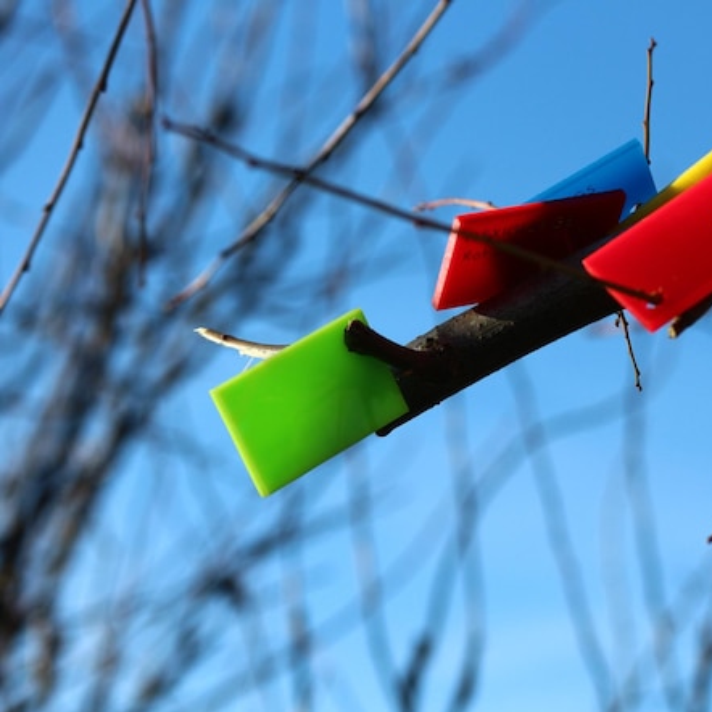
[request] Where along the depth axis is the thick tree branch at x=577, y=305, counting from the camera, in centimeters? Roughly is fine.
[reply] 48
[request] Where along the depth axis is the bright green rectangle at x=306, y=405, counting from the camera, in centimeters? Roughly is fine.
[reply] 47
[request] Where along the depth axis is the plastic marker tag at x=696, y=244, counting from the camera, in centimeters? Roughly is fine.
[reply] 45
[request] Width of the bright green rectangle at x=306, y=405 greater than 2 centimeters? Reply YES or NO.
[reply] YES.
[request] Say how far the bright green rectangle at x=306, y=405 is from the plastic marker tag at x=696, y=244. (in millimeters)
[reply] 124
